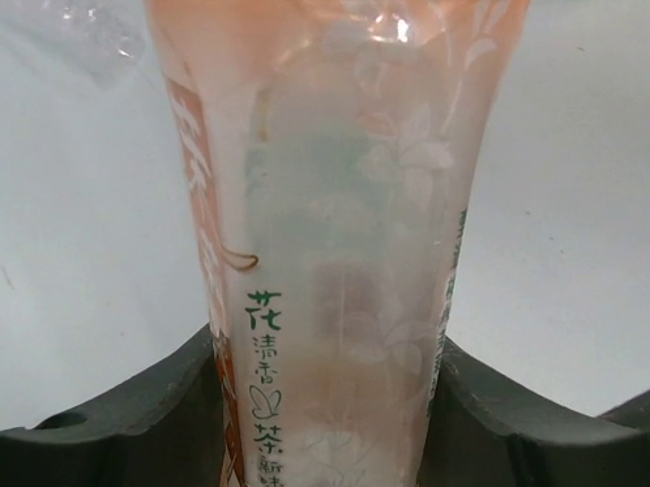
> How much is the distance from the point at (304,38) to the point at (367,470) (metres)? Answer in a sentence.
The vector from the point at (304,38) to the point at (367,470) has a length of 0.078 m.
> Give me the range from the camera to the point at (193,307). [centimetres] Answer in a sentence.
The distance between the lens and the point at (193,307) is 39.3 cm.
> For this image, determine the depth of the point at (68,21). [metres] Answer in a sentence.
The camera is separated from the point at (68,21) by 0.455 m.
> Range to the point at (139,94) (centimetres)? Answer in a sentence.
In this image, the depth of the point at (139,94) is roughly 42.8 cm.
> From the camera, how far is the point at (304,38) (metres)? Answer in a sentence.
Looking through the camera, the point at (304,38) is about 0.068 m away.
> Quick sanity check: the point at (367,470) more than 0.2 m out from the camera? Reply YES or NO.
NO
